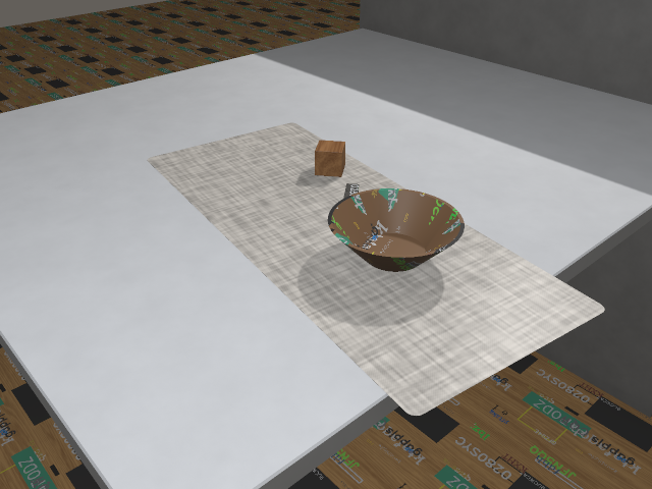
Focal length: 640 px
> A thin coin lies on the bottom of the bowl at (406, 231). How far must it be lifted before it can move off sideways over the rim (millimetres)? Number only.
42
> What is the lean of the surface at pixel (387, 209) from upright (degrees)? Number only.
42
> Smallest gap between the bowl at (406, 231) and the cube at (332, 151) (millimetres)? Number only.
140
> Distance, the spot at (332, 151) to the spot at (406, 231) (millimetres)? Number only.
205
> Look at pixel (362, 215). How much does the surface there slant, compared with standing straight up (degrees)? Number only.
42
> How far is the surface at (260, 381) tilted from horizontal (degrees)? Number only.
0
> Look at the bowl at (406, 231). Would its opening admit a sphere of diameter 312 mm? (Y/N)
N
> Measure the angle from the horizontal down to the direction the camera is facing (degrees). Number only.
33
